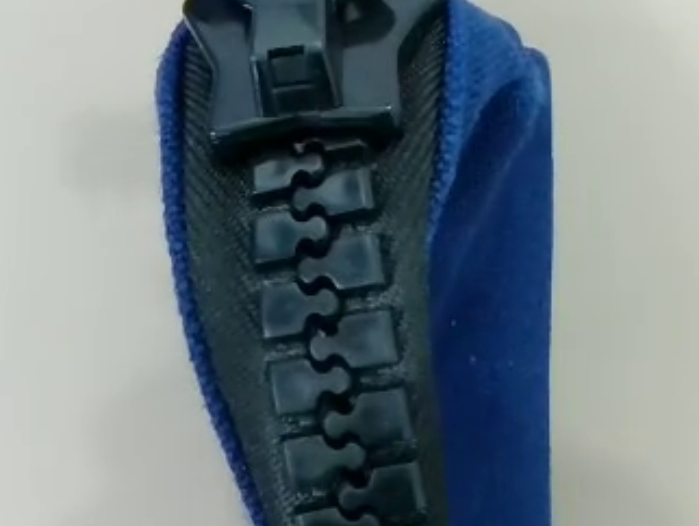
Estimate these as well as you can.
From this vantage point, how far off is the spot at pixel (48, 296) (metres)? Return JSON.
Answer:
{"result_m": 0.176}
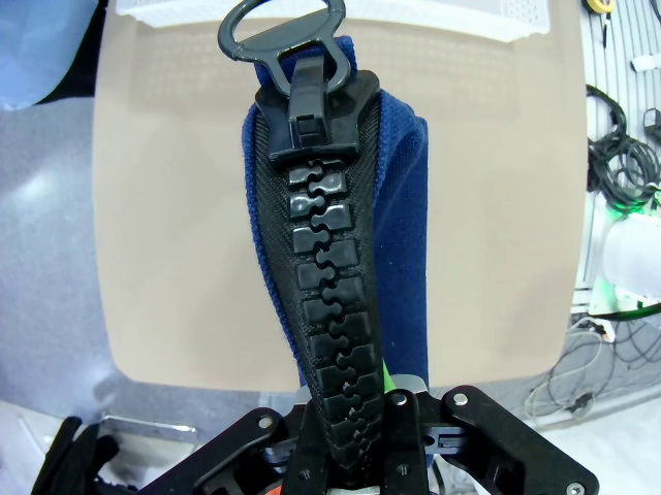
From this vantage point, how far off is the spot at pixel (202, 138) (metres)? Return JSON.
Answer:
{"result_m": 0.362}
